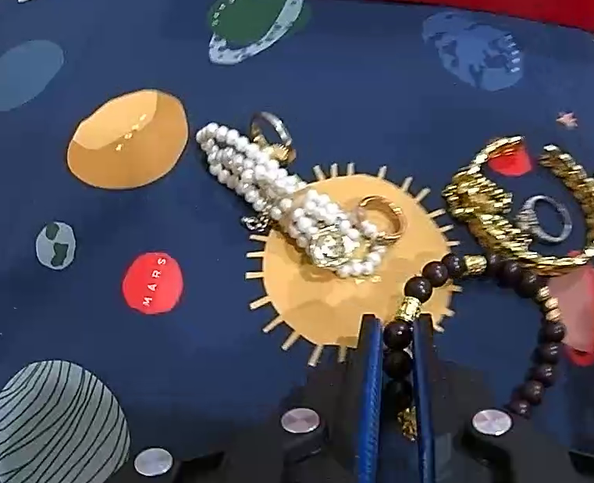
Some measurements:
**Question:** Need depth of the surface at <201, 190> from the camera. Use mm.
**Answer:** roughly 156 mm

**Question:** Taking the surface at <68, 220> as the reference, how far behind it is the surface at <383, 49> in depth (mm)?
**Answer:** roughly 47 mm

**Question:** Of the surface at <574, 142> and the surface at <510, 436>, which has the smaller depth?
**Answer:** the surface at <510, 436>

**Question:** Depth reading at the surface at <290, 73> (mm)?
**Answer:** roughly 183 mm

